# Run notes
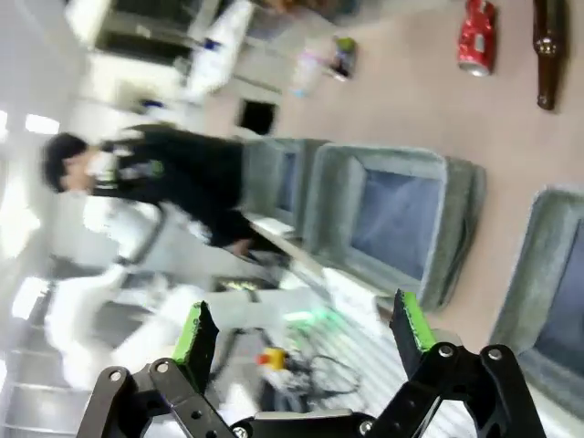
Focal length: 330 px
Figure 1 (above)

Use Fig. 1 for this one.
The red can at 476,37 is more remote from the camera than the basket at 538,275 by 6.6 cm.
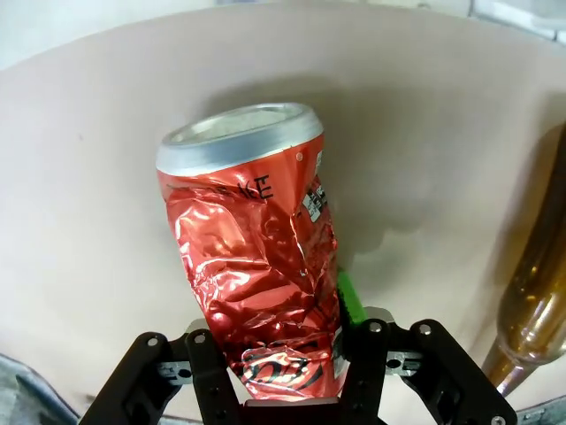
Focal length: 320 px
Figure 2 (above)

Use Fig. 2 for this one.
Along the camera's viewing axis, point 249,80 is 11.0 cm out.
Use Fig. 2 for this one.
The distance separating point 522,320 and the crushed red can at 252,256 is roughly 13.6 cm.
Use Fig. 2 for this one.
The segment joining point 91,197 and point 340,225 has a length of 12.1 cm.
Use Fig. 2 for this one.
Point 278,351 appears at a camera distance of 10.2 cm.
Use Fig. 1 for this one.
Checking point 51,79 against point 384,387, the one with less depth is point 384,387.
